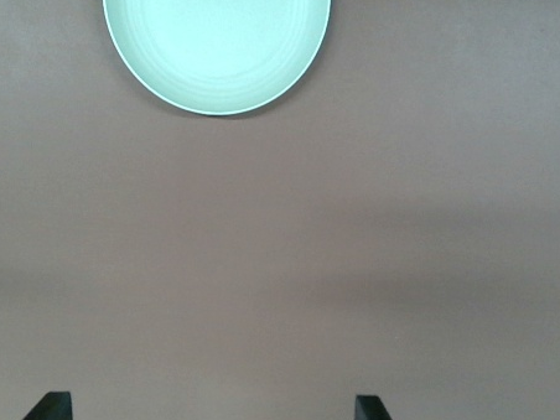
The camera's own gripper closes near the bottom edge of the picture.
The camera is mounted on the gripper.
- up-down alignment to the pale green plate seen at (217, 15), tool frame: up by 9.6 inches
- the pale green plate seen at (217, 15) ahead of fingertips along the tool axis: 14.2 inches
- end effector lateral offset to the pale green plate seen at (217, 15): left by 0.8 inches
